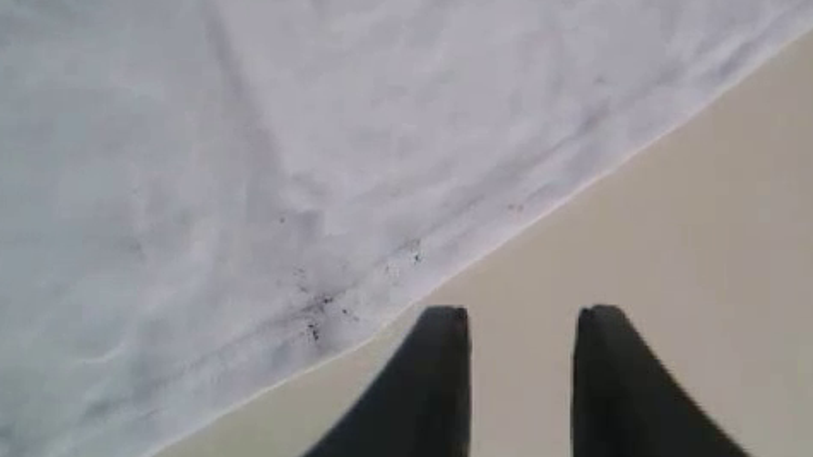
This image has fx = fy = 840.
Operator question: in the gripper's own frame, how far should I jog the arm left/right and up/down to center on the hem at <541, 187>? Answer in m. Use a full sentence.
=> The alignment correction needed for the hem at <541, 187> in the gripper's own frame is 0.010 meters to the right and 0.059 meters down.
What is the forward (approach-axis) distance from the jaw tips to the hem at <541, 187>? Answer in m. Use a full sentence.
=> The forward distance from the fingertips along the approach axis to the hem at <541, 187> is 0.195 meters.
